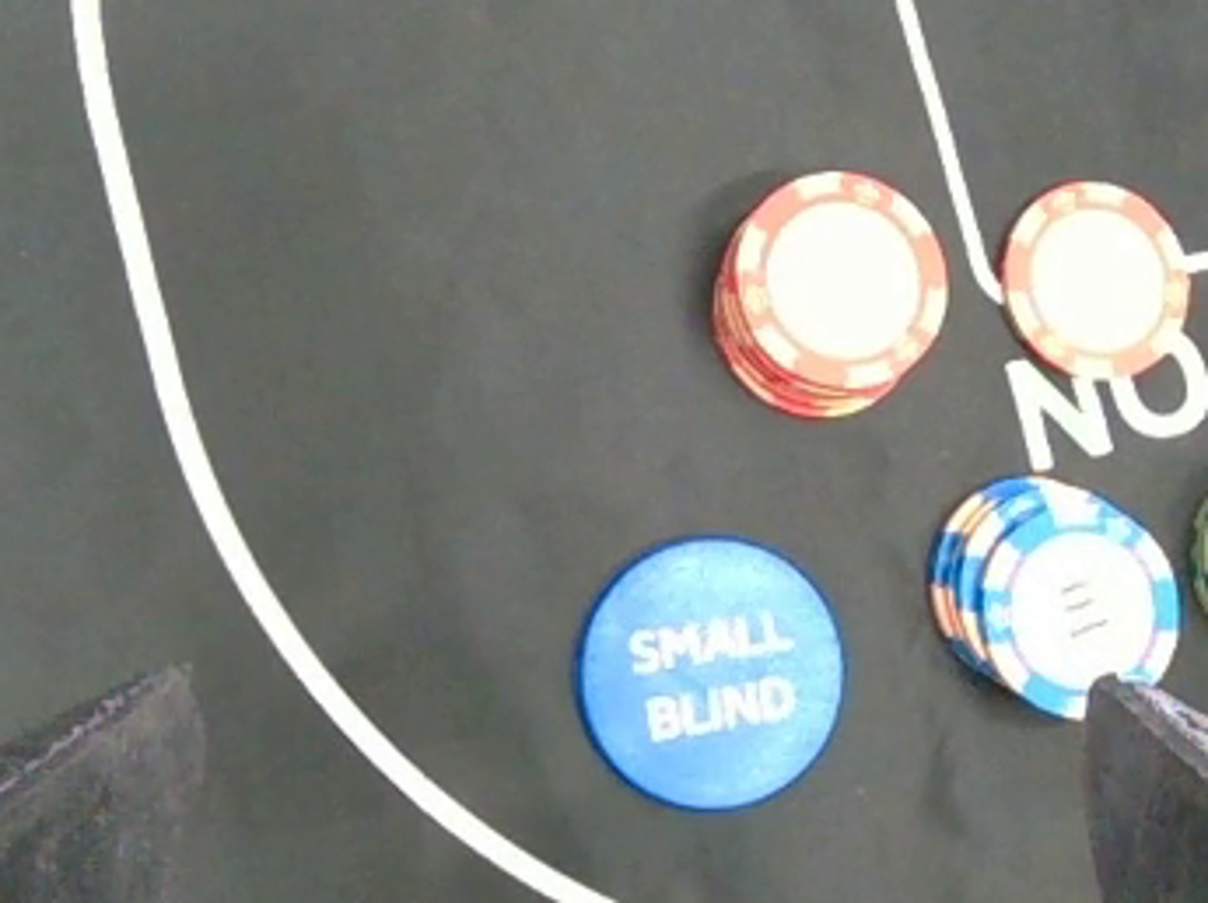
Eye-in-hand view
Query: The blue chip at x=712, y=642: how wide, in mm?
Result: I'd estimate 48mm.
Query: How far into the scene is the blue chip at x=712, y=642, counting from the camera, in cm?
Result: The camera is 27.2cm from the blue chip at x=712, y=642.
